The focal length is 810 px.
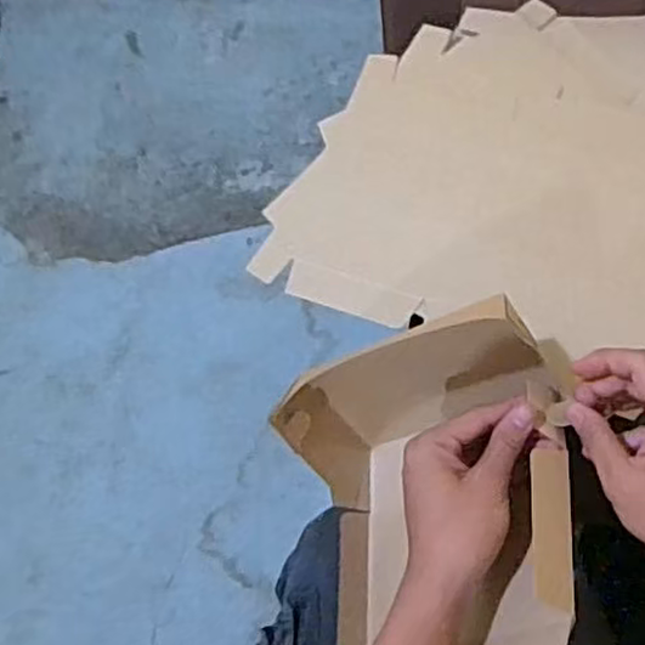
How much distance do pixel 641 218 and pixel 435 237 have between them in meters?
0.16

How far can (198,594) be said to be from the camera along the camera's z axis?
1.19 m

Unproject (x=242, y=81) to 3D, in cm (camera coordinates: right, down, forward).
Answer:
(-13.0, -43.9, 165.1)

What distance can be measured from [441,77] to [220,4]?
1.15 m

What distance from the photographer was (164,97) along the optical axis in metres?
1.65

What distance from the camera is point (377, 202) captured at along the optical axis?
0.66 m

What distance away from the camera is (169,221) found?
1.51 meters

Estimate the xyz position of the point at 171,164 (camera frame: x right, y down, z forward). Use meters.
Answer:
(-0.248, -0.268, 1.570)

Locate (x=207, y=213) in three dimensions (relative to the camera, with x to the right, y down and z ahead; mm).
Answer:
(-184, -179, 1513)

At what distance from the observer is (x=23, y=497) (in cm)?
132.8

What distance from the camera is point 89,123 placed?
1633 mm

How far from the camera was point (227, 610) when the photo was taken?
1.17 meters

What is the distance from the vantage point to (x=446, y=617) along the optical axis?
1.453 feet

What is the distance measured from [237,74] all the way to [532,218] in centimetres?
113.4

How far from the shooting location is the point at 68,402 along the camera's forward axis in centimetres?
138.4
